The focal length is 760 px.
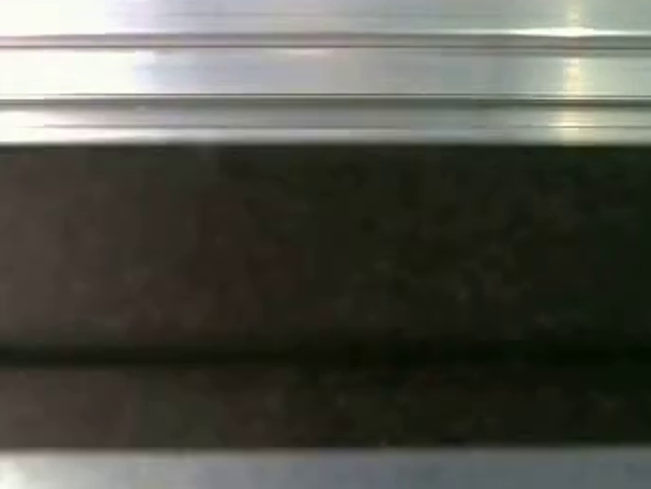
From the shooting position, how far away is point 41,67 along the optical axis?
0.203 meters

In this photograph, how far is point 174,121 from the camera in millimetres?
204

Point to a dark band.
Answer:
(321, 285)

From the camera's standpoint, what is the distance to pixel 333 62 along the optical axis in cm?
20.6

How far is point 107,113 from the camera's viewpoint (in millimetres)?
204

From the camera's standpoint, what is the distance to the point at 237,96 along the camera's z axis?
0.205m

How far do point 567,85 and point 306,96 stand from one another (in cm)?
7.1

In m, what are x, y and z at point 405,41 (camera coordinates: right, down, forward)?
(0.022, -0.055, 0.207)

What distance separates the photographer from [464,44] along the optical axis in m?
0.207

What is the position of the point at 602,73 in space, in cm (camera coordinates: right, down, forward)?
(7.6, -4.7, 20.8)

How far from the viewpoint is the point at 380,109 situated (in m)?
0.207

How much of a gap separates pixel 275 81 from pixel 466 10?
56mm

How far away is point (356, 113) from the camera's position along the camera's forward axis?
0.207 metres

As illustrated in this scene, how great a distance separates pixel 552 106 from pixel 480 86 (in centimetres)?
2.1
